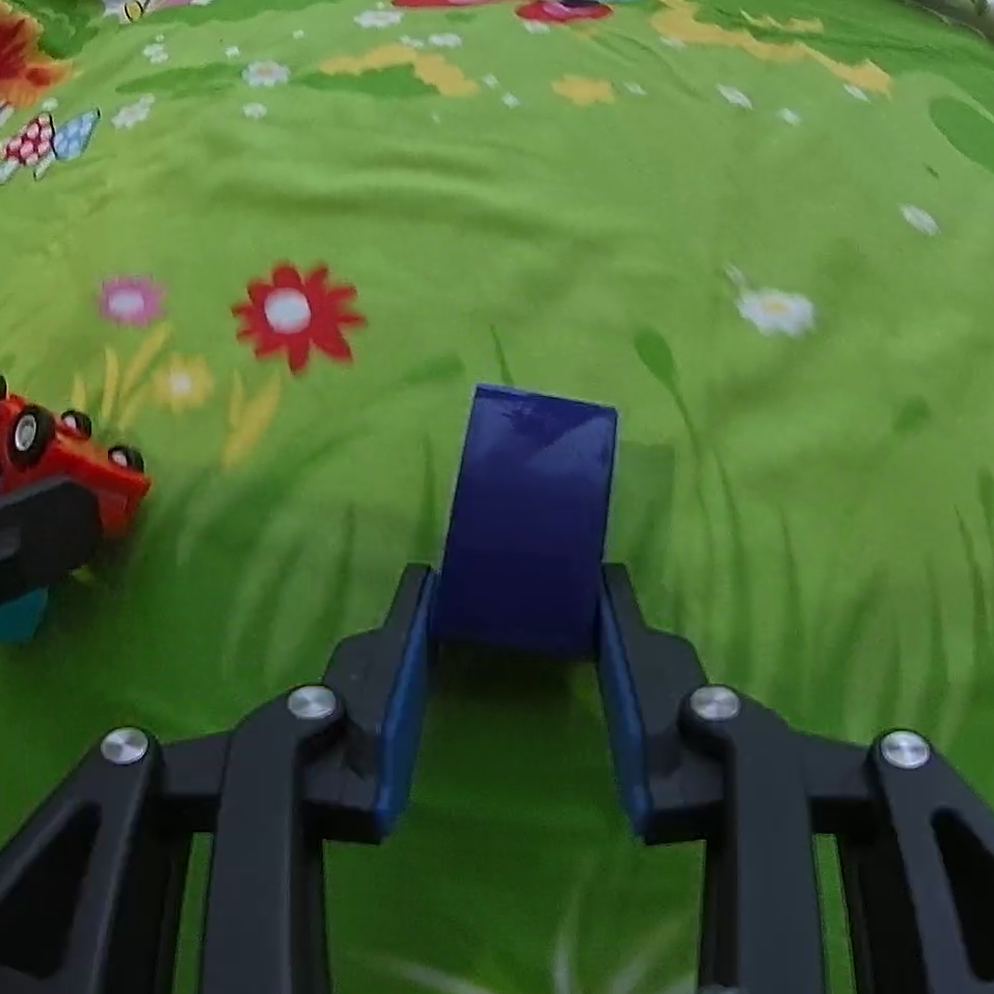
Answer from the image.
Q1. Quick question, how long is the dark blue block at (533,488)?
A1. Roughly 0.047 m.

Q2. How much is the distance from the dark blue block at (533,488) to the red toy car at (30,441)?
A2. Roughly 0.104 m.

Q3. Judging by the image, how wide do you think the dark blue block at (533,488) is?
A3. Roughly 0.027 m.

